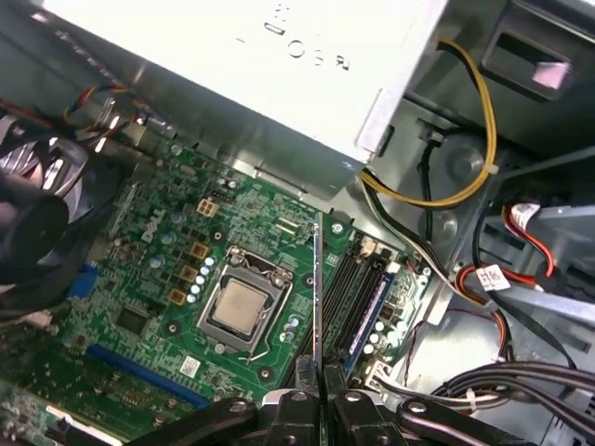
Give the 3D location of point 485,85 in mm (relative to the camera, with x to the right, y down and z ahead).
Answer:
(111, -84, 214)

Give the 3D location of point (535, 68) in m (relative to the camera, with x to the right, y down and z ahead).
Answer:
(0.090, -0.060, 0.137)

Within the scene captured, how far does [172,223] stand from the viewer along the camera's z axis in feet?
0.892

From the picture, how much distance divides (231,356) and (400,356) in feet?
0.418

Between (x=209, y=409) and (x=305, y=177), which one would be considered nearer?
(x=209, y=409)

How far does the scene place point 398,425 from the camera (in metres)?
0.098

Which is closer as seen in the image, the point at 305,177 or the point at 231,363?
the point at 305,177

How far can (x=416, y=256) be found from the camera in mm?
270

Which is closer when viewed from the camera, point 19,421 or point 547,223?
point 547,223

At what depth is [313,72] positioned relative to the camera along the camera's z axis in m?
0.131

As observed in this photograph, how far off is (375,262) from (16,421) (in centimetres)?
28.6

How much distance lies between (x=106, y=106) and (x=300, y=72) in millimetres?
159

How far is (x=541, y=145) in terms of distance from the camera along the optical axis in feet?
0.824

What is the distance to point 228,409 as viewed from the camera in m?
0.095

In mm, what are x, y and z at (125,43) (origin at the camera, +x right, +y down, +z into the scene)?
(-62, -67, 131)

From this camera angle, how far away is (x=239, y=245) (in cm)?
27.0

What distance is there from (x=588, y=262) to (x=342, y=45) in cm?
24.0

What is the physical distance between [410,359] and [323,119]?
0.221 metres

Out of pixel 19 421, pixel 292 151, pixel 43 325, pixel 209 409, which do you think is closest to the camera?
pixel 209 409

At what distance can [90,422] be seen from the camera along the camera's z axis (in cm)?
19.6

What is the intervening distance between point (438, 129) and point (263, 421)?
254 mm

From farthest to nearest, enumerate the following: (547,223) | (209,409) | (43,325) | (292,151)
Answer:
(43,325) > (547,223) > (292,151) > (209,409)

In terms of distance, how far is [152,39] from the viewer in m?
0.131
